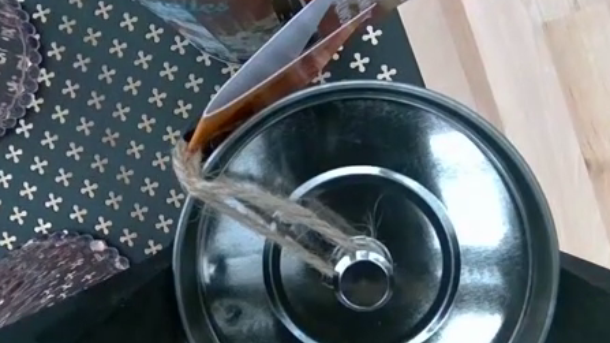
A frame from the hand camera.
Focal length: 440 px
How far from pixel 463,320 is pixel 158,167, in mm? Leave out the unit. 134
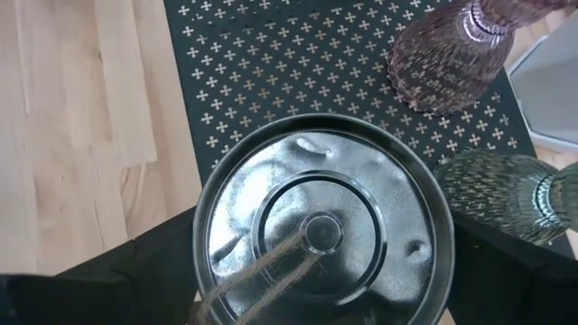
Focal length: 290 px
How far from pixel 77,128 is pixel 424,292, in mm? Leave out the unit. 381
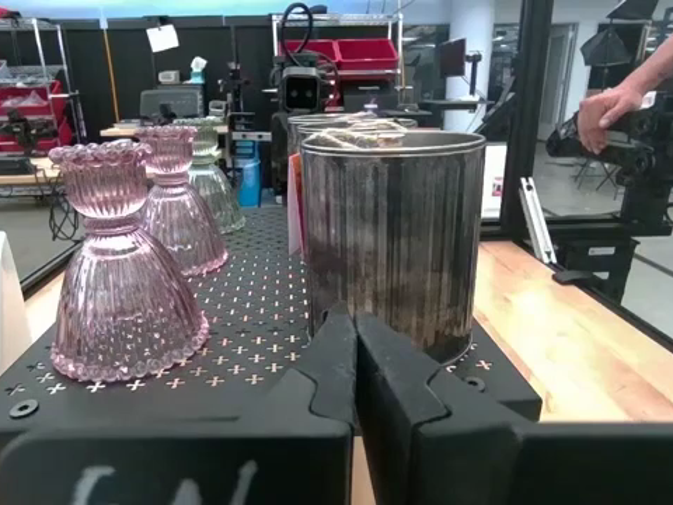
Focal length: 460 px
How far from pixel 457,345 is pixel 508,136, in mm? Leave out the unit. 642
